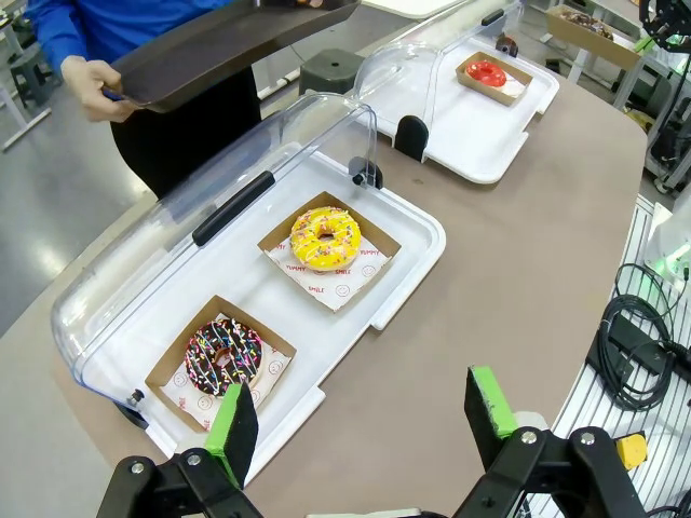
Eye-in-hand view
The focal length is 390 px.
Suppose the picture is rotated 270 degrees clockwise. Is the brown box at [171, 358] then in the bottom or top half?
bottom

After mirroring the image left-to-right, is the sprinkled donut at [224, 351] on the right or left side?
right

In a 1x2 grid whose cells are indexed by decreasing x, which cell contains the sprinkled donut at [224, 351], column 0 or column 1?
column 1

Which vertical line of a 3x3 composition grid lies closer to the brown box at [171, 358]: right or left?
left

